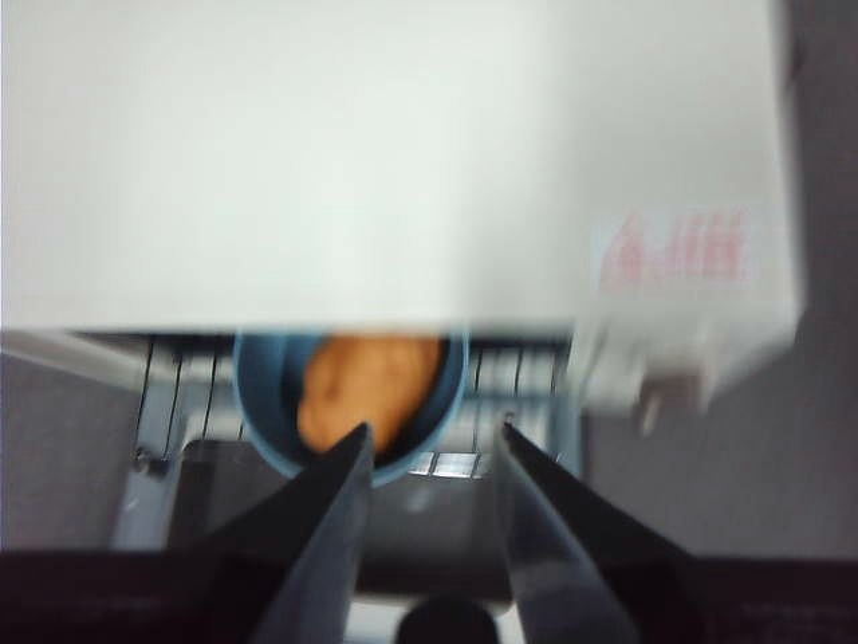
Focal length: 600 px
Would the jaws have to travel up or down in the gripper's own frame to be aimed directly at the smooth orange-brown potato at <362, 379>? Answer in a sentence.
In the tool frame, pointing straight at the smooth orange-brown potato at <362, 379> requires the gripper to move down.
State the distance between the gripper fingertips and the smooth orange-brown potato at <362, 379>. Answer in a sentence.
Measured from the fingertips, the smooth orange-brown potato at <362, 379> is 15.4 centimeters away.
